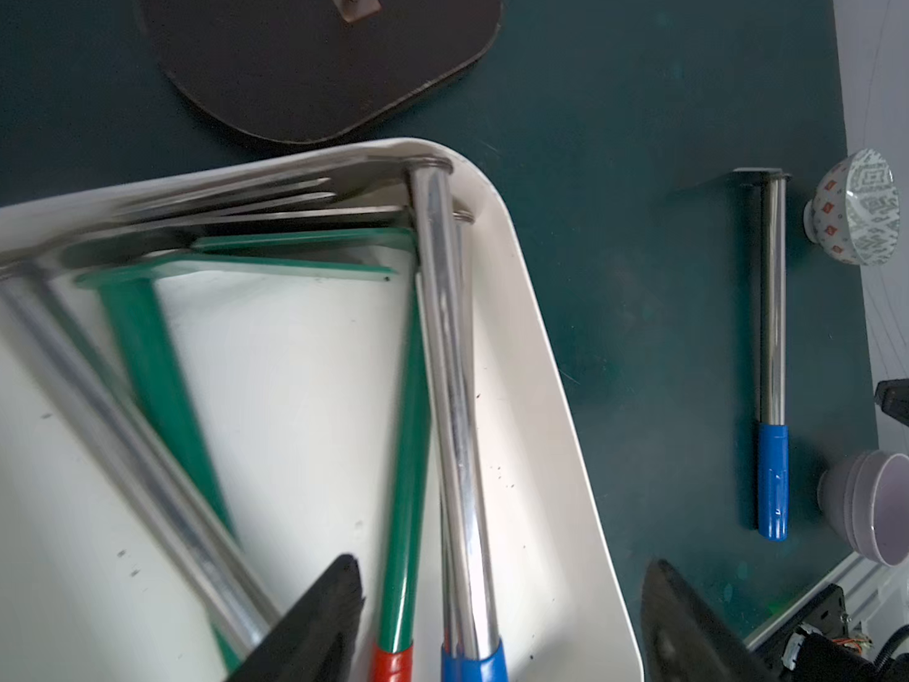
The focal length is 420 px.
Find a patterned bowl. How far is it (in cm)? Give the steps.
Pixel: (850, 214)
Opposite edges: (831, 256), (889, 166)
Size in pixels = sqrt((889 - 831)^2 + (256 - 166)^2) = 107 px
Real size: about 11.1 cm
Distance = focal length * real size / size in pixels = 420 * 11.1 / 107 = 43.6 cm
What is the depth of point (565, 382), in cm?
32.7
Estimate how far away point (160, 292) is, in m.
0.212
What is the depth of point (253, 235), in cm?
18.6
